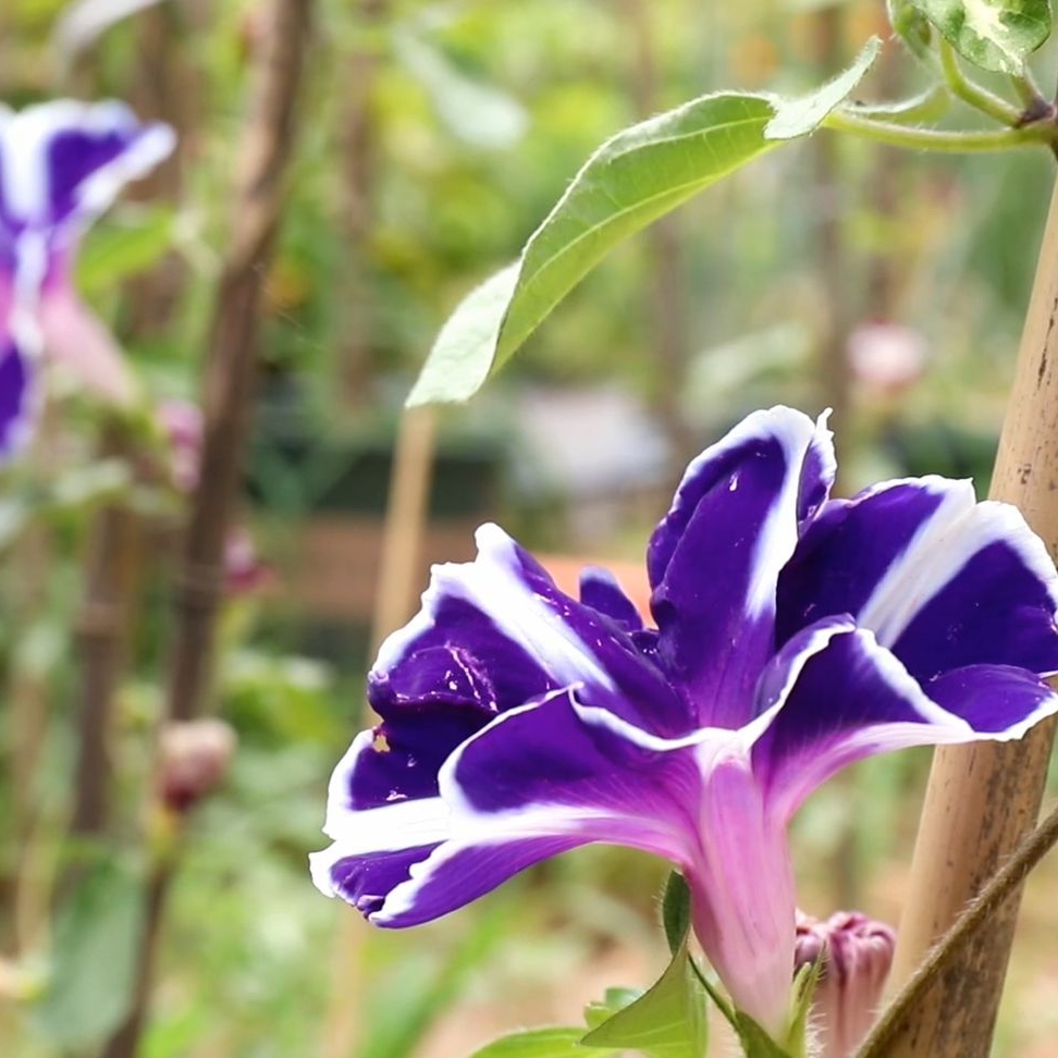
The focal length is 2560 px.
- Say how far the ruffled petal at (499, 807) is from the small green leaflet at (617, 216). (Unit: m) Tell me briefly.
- Roughly 0.066 m.
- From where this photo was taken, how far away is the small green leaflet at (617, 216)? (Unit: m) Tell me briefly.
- Looks like 0.265 m.
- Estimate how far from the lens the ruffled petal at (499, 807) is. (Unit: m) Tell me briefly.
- 0.239 m, roughly.
